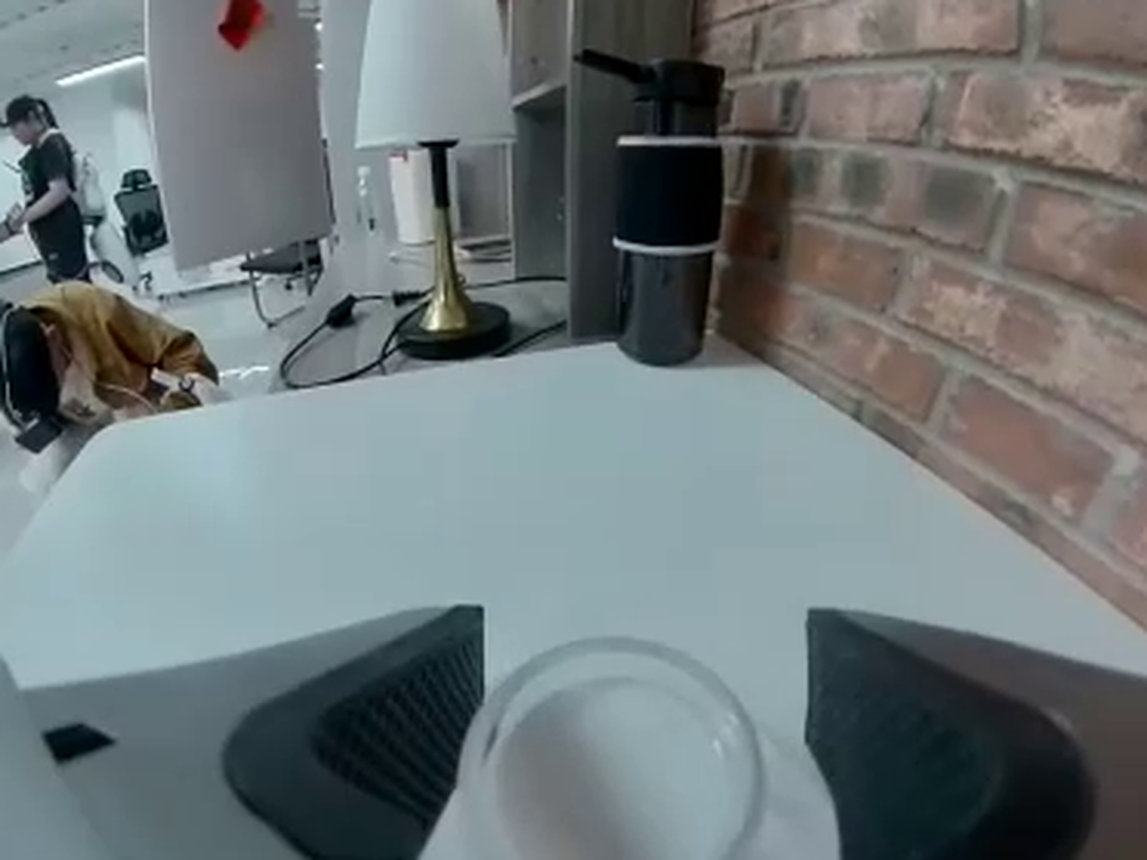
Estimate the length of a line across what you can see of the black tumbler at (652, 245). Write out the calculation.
Actual span ~ 24.6 cm
Endpoints: (652, 63), (652, 362)
Span in pixels = 362 - 63 = 299 px
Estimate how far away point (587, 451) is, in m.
0.302
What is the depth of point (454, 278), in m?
0.481
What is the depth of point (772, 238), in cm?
40.0
